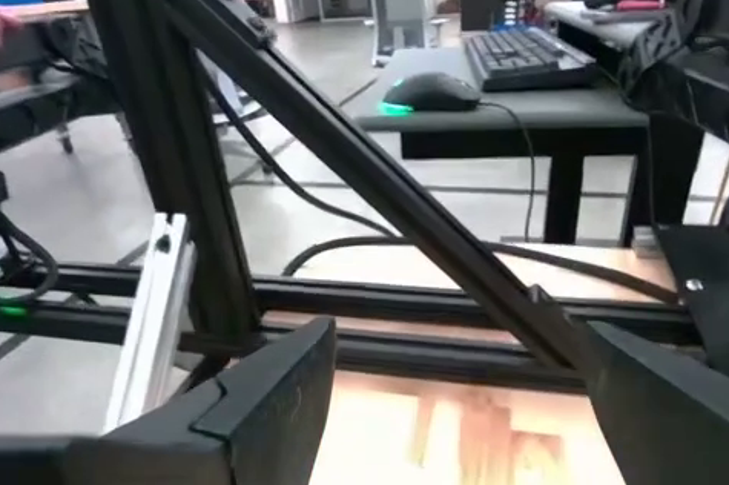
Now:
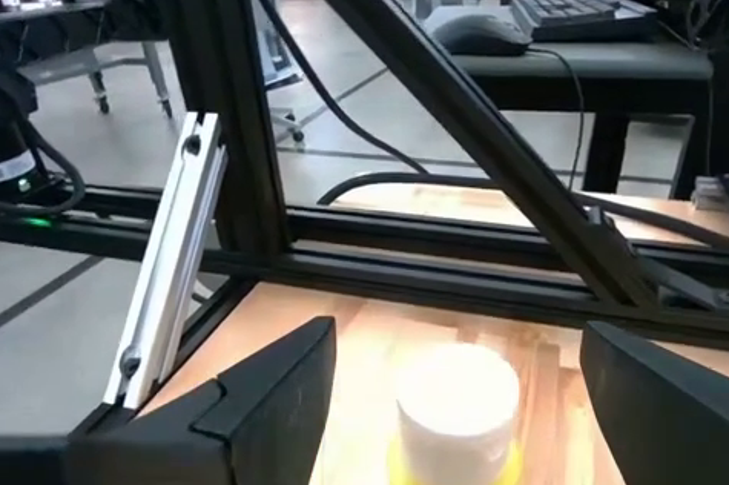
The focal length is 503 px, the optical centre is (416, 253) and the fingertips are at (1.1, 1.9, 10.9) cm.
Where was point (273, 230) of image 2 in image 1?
[242, 307]
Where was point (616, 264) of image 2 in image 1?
[553, 333]
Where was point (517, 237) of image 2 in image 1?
[469, 302]
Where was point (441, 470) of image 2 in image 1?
out of view
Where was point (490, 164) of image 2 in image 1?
[426, 246]
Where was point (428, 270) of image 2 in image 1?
[392, 342]
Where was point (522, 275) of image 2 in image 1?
[472, 342]
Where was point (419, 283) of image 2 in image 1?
[383, 355]
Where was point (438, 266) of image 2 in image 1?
[400, 337]
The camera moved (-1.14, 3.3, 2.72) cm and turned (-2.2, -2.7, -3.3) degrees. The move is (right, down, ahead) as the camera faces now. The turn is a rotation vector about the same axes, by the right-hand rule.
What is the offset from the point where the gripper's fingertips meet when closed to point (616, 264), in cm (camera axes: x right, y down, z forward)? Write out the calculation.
Match in image 1: (553, 333)
Lens distortion: small
Without the rotation = (553, 333) rotated by (2.2, 2.7, 3.3) degrees = (574, 323)
Shift in y = 323 - 264 = 59 px
Pixels from centre = 323 - 253 = 70 px
Depth = (focal length * move down - pixels from centre * move ahead) / shift = (503 * 3.3 - 70 * 2.72) / 59 = (1659.9 - 190.4) / 59 = 1469.5 / 59 = 24.9 cm
Right of the camera = (x - centre x) * depth / focal length = (616 - 416) * 24.9 / 503 = 9.9 cm
Down from the camera = (y - centre y) * depth / focal length = (264 - 253) * 24.9 / 503 = 0.5 cm
From the fingertips = (right, down, depth) - fingertips = (9.9, 0.5, 24.9) - (1.1, 1.9, 10.9) = (8.8, -1.4, 14.0) cm
Between the fingers? no
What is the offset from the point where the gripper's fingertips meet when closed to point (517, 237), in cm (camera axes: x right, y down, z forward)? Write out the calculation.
Match in image 1: (469, 302)
Lens distortion: small
Without the rotation = (469, 302) rotated by (2.2, 2.7, 3.3) degrees = (491, 286)
Shift in y = 286 - 237 = 49 px
Pixels from centre = 286 - 253 = 33 px
Depth = (focal length * move down - pixels from centre * move ahead) / shift = (503 * 3.3 - 33 * 2.72) / 49 = (1659.9 - 89.76) / 49 = 1570.14 / 49 = 32.0 cm
Right of the camera = (x - centre x) * depth / focal length = (517 - 416) * 32.0 / 503 = 6.4 cm
Down from the camera = (y - centre y) * depth / focal length = (237 - 253) * 32.0 / 503 = -1.0 cm
From the fingertips = (right, down, depth) - fingertips = (6.4, -1.0, 32.0) - (1.1, 1.9, 10.9) = (5.3, -2.9, 21.1) cm
Between the fingers? no
